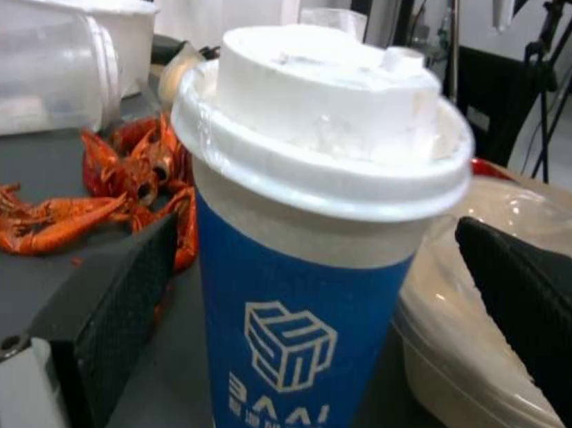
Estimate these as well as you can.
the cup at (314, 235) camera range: 77 millimetres
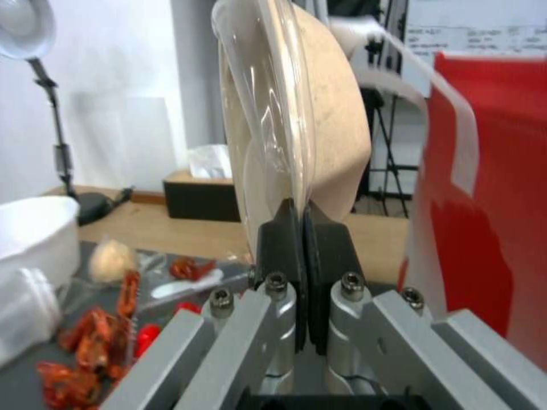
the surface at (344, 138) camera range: 153 millimetres
